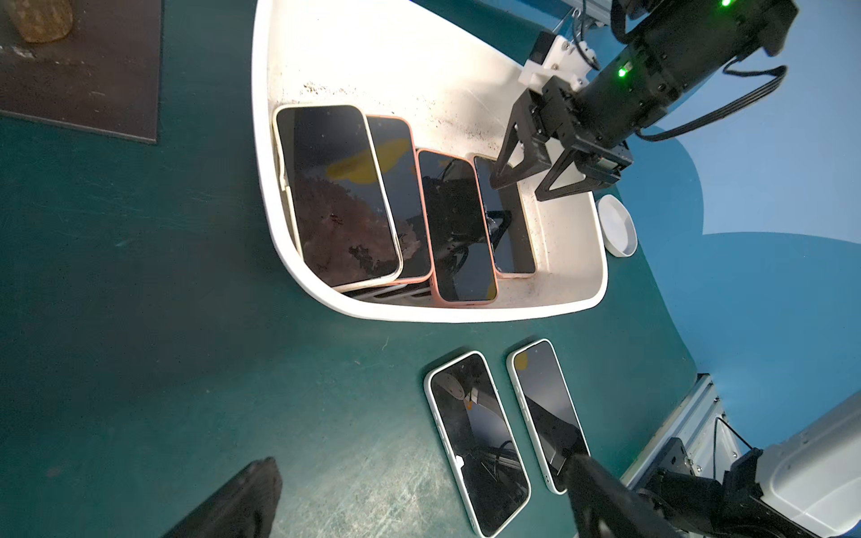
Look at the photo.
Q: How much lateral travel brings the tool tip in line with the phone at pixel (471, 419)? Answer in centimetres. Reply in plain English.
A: 4.4 cm to the right, approximately.
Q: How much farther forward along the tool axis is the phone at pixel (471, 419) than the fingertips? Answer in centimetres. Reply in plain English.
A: 14.0 cm more.
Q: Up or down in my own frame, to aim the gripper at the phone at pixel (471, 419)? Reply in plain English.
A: The gripper should go down.
